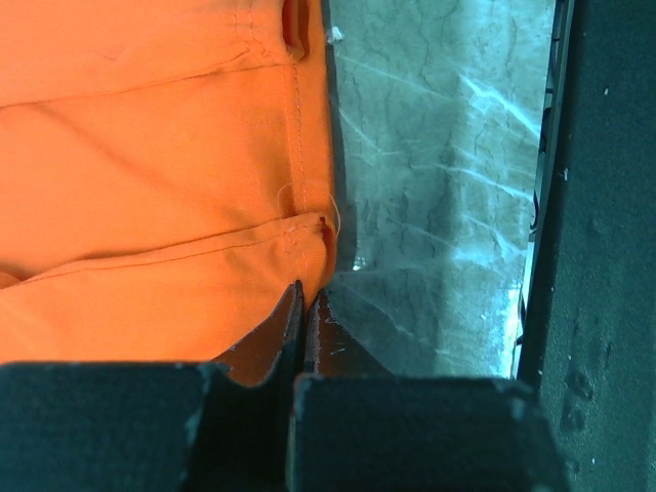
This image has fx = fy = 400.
How far does the spot at pixel (376,165) lie from the point of view of this shot?
A: 31.0 centimetres B: 14.5 centimetres C: 66.5 centimetres D: 142.6 centimetres
B: 14.5 centimetres
Which one is closer up, the spot at pixel (191,418) or the spot at pixel (517,200)?
A: the spot at pixel (517,200) B: the spot at pixel (191,418)
B: the spot at pixel (191,418)
How far into the scene is the spot at pixel (98,220), counting from the camera?
A: 17.5 centimetres B: 8.9 centimetres
A: 17.5 centimetres
Work out how far the spot at pixel (323,232) is from the spot at pixel (162,18).
A: 10.5 centimetres B: 38.8 centimetres C: 20.1 centimetres
A: 10.5 centimetres
What's the range from the camera to the spot at pixel (162,18)?
A: 23.3 centimetres B: 35.2 centimetres C: 53.1 centimetres D: 15.4 centimetres
D: 15.4 centimetres
What's the range from the camera to the spot at pixel (323,232)?
A: 14.7 centimetres B: 4.4 centimetres C: 9.8 centimetres D: 6.6 centimetres
A: 14.7 centimetres
